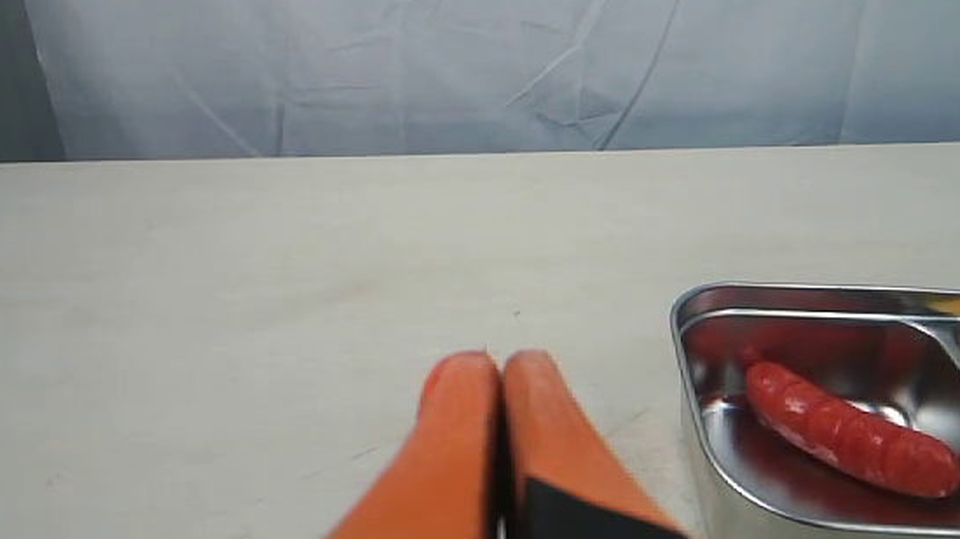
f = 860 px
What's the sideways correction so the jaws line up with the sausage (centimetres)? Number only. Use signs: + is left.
-17.3
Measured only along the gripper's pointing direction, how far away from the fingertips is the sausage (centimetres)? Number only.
20.7
